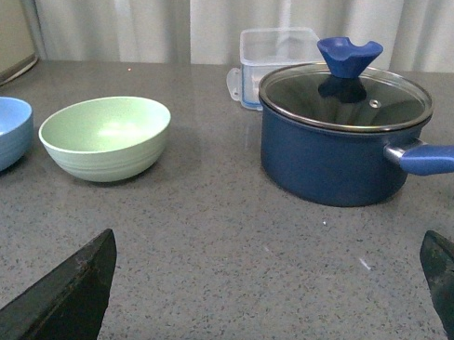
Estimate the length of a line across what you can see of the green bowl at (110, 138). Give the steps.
Actual span ≈ 12.1 cm
Edges: (40, 139), (166, 139)
Span in the image = 166 − 40 = 126 px
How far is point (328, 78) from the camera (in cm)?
37.6
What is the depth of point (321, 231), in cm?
32.0
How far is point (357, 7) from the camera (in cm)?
66.1
